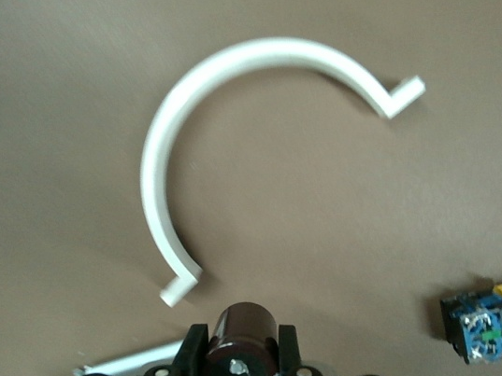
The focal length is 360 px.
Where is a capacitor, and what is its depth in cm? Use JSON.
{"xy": [239, 357], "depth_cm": 13.3}
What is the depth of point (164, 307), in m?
0.245
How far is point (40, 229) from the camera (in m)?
0.236
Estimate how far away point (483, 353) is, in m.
0.224
